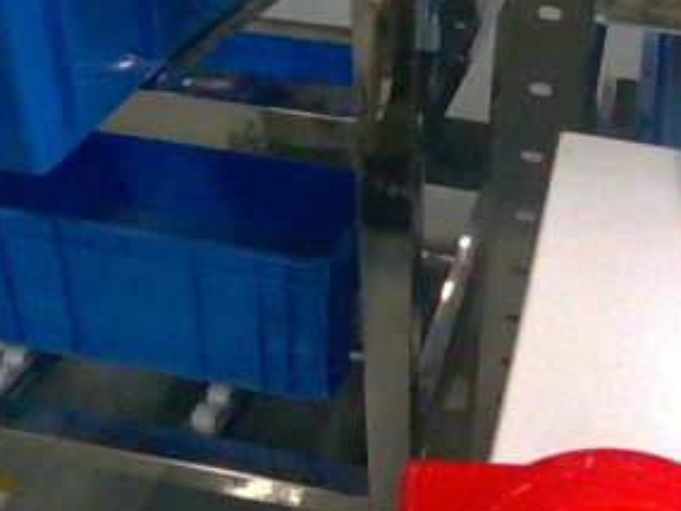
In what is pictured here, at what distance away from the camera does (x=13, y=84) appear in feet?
1.589

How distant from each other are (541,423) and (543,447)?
11 millimetres

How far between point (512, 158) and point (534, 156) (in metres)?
0.015

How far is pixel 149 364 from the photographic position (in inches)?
39.50

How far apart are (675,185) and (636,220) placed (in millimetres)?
37

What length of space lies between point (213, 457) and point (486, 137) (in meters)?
0.430

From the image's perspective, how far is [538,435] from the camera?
33.9cm

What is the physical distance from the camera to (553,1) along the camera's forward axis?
557mm

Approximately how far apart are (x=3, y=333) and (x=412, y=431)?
1.557 feet

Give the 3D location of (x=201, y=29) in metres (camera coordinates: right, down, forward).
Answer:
(-0.092, -0.154, 0.694)

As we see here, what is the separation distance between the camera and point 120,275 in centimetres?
95.2

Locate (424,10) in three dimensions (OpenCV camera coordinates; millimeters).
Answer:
(51, -144, 579)

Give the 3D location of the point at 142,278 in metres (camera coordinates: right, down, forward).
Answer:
(-0.186, 0.024, 0.944)

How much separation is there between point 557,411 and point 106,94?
1.083ft

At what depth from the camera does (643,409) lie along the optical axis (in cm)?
34.6

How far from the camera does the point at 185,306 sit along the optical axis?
3.123 feet

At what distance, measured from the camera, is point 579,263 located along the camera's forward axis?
410 millimetres

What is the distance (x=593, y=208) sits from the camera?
0.437 metres
